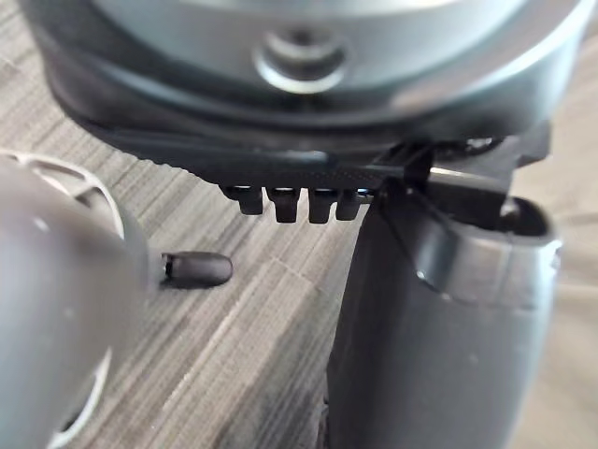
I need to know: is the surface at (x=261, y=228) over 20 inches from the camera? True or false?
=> True.
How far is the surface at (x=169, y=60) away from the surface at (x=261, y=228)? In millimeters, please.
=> Around 561 millimeters.
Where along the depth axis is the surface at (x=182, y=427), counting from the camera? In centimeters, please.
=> The surface at (x=182, y=427) sits about 50.7 centimeters away.
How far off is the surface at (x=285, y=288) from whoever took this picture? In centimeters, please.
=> Around 59.3 centimeters.
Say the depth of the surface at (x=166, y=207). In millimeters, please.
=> About 555 millimeters from the camera.
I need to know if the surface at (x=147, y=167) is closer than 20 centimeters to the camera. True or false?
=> False.
